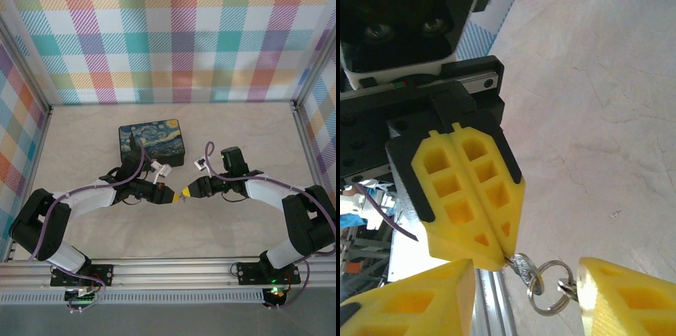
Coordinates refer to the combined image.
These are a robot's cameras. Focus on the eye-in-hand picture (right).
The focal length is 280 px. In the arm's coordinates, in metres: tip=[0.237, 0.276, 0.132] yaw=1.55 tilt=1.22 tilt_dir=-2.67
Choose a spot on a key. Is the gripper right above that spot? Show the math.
Key: pixel (523, 269)
Spot straight below the gripper: (539, 274)
Offset right in the picture ~ -0.008 m
Offset up in the picture ~ 0.002 m
Picture right, in the arm's axes = (cos(yaw), sin(yaw)) = (cos(1.55), sin(1.55)) = (0.021, 1.000)
Picture up, in the arm's axes = (-sin(yaw), cos(yaw)) = (-1.000, 0.021)
Move = offset right * picture right + offset up * picture up = -0.008 * (0.021, 1.000) + 0.002 * (-1.000, 0.021) = (-0.002, -0.008) m
Target = tip + move = (0.237, 0.276) + (-0.002, -0.008) = (0.235, 0.268) m
Length of the move = sqrt((-0.002)**2 + (-0.008)**2) = 0.008 m
Lined up (within 0.02 m)? 0.008 < 0.02, so yes
